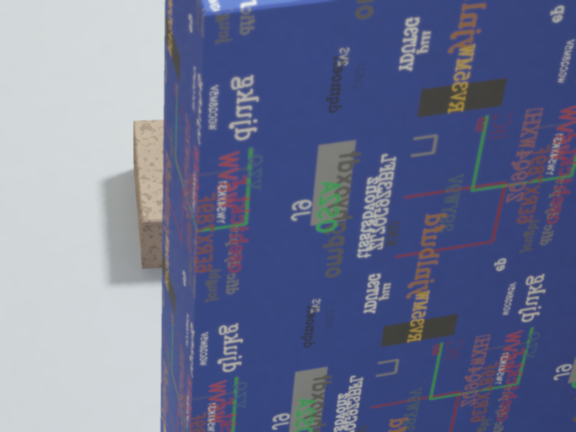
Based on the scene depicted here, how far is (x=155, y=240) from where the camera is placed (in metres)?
0.773

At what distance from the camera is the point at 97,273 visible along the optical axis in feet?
2.570

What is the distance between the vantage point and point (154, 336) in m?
0.759

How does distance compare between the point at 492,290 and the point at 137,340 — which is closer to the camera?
the point at 492,290

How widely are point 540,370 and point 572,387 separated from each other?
0.072 feet

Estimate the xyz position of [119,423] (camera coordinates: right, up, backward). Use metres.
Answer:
(-0.073, -0.090, -0.724)

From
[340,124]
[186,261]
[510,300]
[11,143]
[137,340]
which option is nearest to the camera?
[340,124]

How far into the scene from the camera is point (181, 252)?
22.35 inches

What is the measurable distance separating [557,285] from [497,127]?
9.2cm

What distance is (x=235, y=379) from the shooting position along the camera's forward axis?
591 mm

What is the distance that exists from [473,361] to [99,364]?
0.199 meters

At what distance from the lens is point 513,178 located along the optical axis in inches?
21.69

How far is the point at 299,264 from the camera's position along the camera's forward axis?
55.4 centimetres

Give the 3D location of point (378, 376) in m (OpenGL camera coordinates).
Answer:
(0.033, -0.059, -0.612)

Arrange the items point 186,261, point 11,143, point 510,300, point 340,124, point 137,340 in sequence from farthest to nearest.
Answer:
point 11,143, point 137,340, point 510,300, point 186,261, point 340,124

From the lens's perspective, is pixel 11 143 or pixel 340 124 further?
pixel 11 143

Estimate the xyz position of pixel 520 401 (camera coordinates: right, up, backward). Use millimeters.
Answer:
(91, -72, -648)

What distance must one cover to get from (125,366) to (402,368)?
17.7 centimetres

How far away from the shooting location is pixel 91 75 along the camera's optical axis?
880 mm

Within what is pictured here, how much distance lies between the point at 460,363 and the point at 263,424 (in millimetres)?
77

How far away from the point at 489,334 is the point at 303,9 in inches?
7.25

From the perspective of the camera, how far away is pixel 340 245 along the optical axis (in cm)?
55.3
